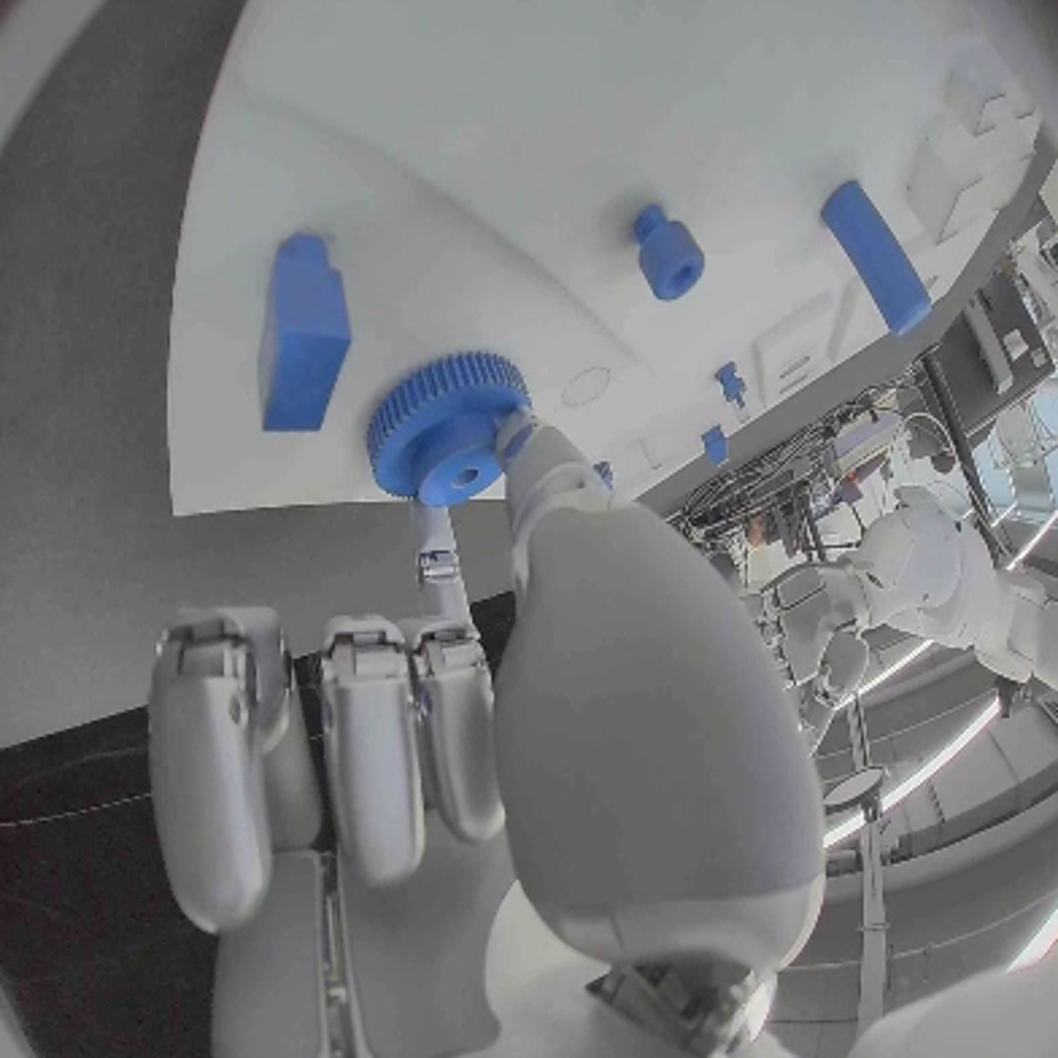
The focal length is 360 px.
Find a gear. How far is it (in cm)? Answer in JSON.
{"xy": [449, 433], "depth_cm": 10.8}
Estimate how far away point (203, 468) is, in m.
0.085
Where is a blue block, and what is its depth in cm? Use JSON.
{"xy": [300, 333], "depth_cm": 4.5}
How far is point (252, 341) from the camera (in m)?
0.063
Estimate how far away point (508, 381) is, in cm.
10.8
